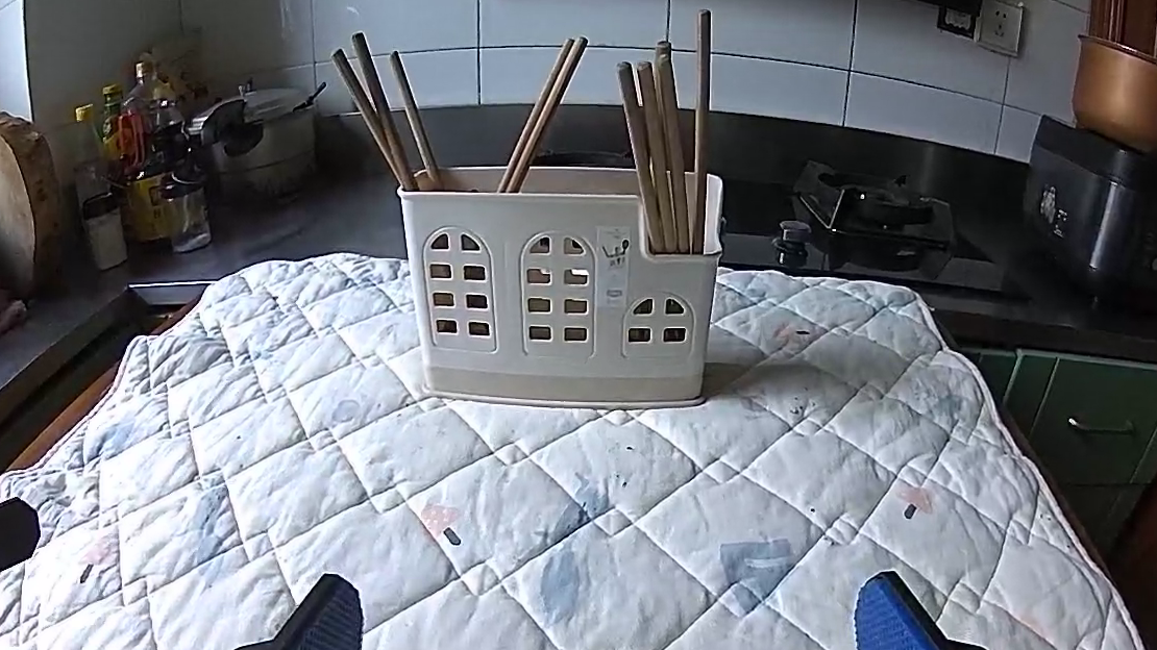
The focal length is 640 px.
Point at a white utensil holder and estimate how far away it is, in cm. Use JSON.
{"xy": [544, 300], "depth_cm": 38.7}
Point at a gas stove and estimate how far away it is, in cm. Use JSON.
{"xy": [852, 224], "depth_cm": 82.4}
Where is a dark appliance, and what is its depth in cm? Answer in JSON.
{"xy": [1124, 224], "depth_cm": 63.4}
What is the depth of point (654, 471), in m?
0.37
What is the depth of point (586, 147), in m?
1.07
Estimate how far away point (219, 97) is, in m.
1.02
